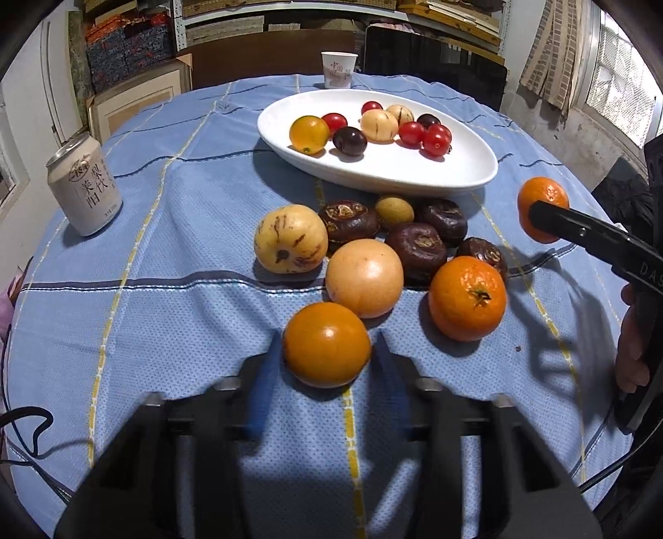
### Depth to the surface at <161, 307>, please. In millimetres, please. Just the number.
133

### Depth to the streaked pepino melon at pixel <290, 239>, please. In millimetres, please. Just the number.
127

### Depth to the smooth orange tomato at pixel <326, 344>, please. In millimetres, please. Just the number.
94

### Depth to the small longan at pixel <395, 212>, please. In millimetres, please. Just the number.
162

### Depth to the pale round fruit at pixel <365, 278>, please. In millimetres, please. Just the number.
123

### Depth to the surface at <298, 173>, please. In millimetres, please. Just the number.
219

